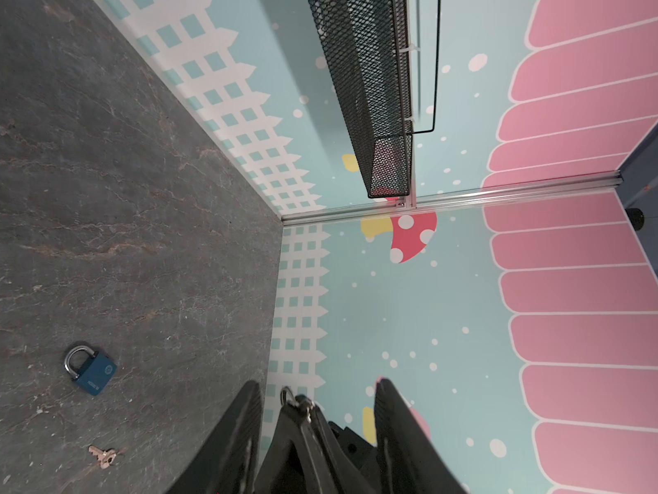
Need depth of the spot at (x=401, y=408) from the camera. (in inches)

I'd say 3.1 inches.

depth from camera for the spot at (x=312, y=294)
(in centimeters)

Roughly 88.0 centimeters from the viewpoint.

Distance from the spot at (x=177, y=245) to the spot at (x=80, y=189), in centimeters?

~17.1 centimeters

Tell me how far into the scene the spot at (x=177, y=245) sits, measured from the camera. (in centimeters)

Depth: 49.2 centimeters.

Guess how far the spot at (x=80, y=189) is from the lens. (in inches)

The camera is 13.5 inches from the spot at (x=80, y=189).

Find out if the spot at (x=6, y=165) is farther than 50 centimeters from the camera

no

